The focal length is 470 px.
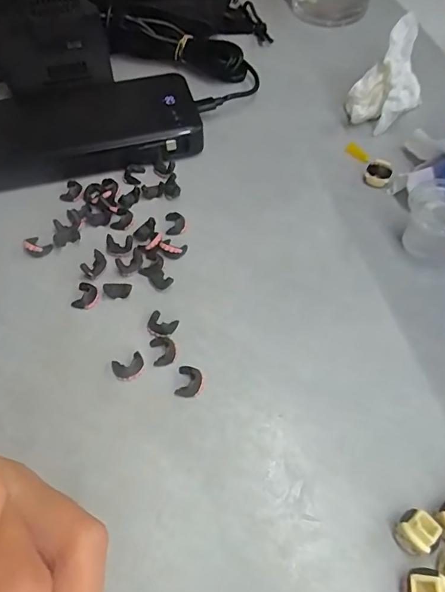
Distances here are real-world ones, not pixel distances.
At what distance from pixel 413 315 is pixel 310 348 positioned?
6.2 cm

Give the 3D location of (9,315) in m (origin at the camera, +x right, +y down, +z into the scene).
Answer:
(-0.120, 0.011, 0.261)

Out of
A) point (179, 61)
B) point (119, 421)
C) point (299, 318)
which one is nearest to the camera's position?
point (119, 421)

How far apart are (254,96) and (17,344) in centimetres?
25.2

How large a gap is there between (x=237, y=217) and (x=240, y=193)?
0.023 m

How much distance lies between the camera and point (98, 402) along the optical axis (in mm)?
234

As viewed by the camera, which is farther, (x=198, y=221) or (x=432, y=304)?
(x=198, y=221)

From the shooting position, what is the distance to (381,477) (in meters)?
0.213

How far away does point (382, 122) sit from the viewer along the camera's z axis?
1.106 feet

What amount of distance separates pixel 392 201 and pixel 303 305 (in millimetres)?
104

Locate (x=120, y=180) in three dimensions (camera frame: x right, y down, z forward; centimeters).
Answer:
(-7.0, -8.0, 31.8)

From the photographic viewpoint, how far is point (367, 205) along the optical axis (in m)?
0.309

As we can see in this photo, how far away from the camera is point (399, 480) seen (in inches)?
8.35

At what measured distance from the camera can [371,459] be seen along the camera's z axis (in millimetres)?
218

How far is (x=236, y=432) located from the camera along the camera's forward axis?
22.6 centimetres

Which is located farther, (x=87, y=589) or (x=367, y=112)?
(x=367, y=112)

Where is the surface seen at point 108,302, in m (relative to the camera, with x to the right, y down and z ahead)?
(-0.065, 0.004, 0.266)

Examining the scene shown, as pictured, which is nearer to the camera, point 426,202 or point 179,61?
point 426,202

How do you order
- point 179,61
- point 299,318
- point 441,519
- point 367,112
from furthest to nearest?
point 179,61 > point 367,112 > point 299,318 > point 441,519

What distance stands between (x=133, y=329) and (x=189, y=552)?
0.113 meters

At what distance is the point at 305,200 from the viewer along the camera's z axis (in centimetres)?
32.2

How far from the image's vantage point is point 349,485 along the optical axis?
0.212 metres

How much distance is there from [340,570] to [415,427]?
0.243 feet
